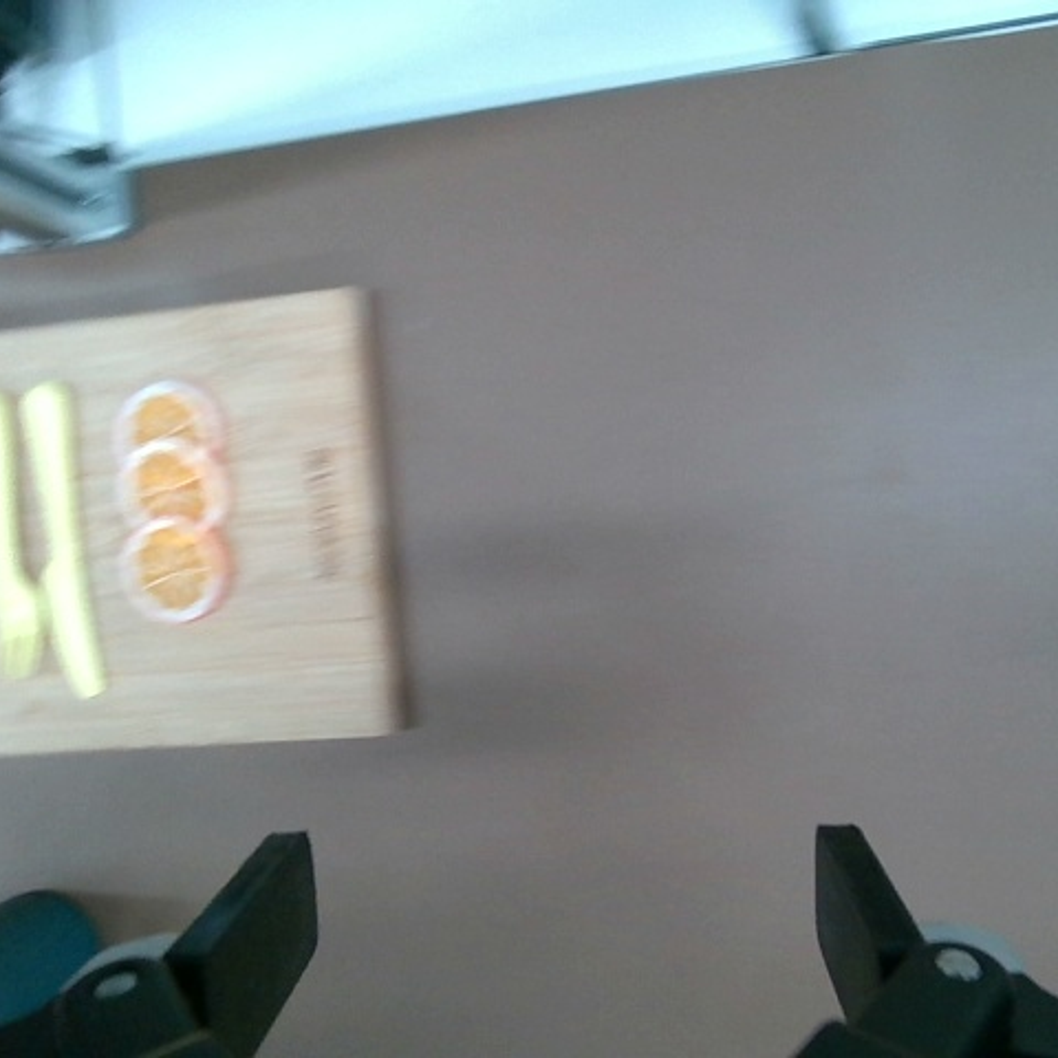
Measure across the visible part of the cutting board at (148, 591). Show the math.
Actual size ≈ 23.5 cm
Opposite edges: (133, 316), (157, 743)
Apparent size = √((157 - 133)² + (743 - 316)²) = 428 px
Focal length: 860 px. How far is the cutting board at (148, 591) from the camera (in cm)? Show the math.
Distance from the camera = focal length × actual size / apparent size = 860 × 23.5 / 428 = 47.2 cm
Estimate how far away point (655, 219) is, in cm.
44.5
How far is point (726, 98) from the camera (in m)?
0.438
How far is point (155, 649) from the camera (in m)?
0.465
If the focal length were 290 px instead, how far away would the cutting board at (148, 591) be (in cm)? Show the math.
Distance from the camera = focal length × actual size / apparent size = 290 × 23.5 / 428 = 15.9 cm
